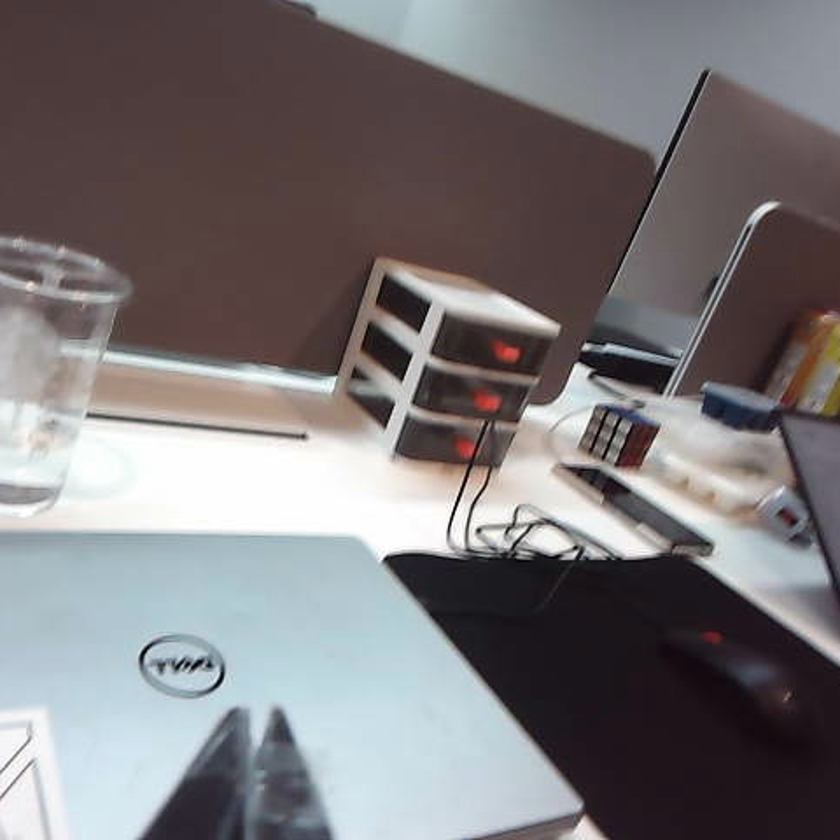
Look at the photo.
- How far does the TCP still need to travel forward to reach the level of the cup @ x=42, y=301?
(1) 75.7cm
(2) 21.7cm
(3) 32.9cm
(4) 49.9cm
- 3
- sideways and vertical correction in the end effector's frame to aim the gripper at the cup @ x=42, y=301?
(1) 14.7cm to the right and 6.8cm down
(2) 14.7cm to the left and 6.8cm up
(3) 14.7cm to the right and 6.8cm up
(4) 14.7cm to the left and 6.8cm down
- 4
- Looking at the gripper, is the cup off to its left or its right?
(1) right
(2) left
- 2
